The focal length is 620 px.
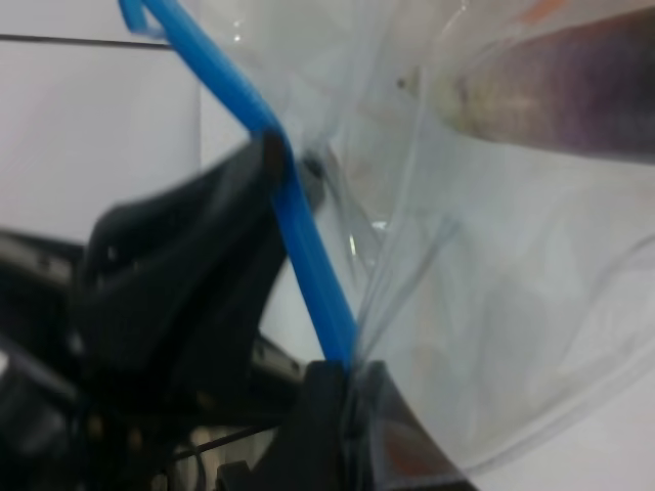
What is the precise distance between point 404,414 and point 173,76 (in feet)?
2.551

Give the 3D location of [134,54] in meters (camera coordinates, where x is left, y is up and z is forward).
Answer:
(0.241, 0.237, 0.776)

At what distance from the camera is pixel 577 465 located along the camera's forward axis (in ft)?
0.973

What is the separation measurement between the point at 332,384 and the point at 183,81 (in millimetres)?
767

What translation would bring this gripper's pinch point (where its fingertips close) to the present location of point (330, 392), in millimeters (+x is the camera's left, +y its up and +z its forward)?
(2, 6, -19)

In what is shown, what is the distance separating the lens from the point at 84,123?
2.558 ft

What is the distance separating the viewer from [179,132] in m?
0.833

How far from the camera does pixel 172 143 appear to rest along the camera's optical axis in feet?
2.740

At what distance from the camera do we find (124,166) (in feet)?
2.694

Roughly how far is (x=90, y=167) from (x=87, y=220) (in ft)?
0.239

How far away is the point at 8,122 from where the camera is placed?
743 millimetres

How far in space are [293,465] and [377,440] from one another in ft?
0.043

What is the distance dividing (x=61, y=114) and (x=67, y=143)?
3.7 cm

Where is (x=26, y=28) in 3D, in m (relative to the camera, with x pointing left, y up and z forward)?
(0.351, 0.253, 0.727)

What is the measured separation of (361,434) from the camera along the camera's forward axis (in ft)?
0.307

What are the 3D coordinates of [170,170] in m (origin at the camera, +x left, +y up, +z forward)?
(0.216, 0.103, 0.847)

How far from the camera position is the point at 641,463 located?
0.263 meters

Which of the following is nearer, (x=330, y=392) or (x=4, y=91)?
(x=330, y=392)

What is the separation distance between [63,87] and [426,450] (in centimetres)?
77.8

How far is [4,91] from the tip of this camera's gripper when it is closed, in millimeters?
748

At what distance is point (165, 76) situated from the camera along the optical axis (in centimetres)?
79.9
